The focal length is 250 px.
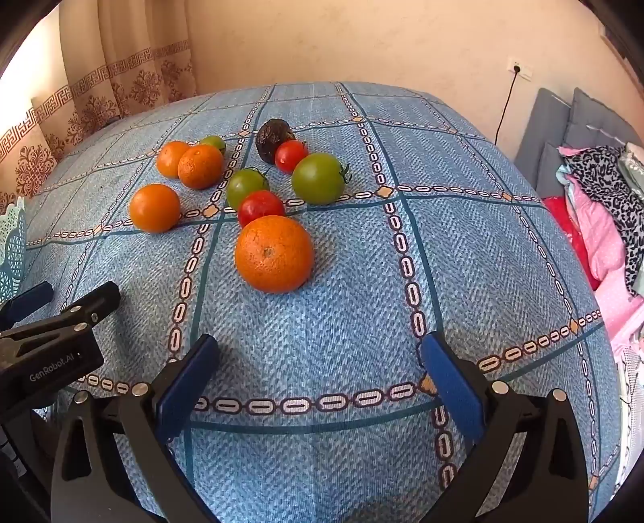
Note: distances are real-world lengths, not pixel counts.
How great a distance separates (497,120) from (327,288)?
1.412 meters

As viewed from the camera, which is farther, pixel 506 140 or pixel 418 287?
pixel 506 140

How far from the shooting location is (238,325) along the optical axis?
0.386 ft

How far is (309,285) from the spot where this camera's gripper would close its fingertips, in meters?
0.027

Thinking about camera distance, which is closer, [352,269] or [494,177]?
[352,269]

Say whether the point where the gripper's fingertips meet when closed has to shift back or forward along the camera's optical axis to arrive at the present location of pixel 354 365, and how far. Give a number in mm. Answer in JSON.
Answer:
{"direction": "back", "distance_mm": 25}

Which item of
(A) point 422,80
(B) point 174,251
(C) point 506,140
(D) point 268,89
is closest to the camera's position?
(B) point 174,251

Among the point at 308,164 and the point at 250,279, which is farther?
the point at 308,164

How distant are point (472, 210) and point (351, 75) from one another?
1023mm

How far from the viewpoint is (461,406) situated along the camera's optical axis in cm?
6.5

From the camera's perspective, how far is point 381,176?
18.1 centimetres

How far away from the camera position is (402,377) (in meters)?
0.099

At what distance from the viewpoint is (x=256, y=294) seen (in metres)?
0.128

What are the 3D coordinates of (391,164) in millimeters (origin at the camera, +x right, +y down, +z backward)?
(60, -84, -190)

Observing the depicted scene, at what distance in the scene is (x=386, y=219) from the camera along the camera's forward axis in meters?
0.153

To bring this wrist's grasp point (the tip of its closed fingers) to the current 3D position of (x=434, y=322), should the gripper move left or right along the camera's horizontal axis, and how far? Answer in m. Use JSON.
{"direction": "right", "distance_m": 0.056}

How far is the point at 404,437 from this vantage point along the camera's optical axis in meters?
0.081

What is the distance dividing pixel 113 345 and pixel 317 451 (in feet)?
0.418

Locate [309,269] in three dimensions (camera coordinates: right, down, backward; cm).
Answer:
(-0.5, 0.2, -11.8)

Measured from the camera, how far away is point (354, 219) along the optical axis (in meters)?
0.155

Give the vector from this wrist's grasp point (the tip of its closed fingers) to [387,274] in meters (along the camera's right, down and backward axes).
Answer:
(0.035, -0.031, -0.001)

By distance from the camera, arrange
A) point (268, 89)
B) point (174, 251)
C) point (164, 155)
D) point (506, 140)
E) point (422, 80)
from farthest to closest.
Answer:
point (506, 140) > point (422, 80) > point (268, 89) > point (164, 155) > point (174, 251)

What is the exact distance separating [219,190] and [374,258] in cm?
13.0

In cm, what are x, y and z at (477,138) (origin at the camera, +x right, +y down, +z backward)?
(21.0, -16.9, -24.9)

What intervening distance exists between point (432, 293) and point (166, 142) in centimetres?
33.4

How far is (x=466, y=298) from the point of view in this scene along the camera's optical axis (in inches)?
4.59

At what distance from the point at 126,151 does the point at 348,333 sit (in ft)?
1.216
